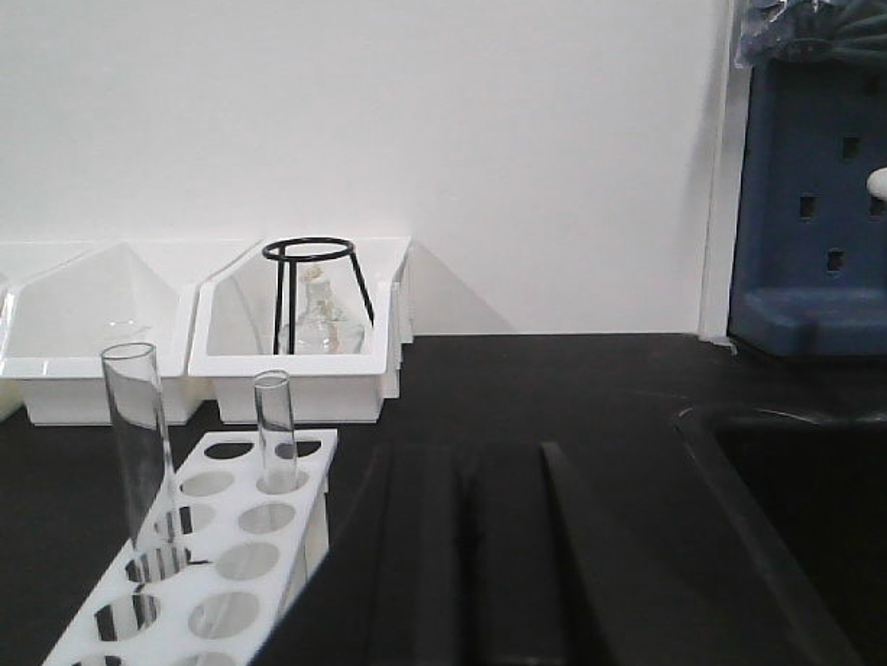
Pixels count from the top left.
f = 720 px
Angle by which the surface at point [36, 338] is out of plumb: 9°
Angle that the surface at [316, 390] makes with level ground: 78°
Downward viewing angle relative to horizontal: 20°
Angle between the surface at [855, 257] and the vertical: 1°
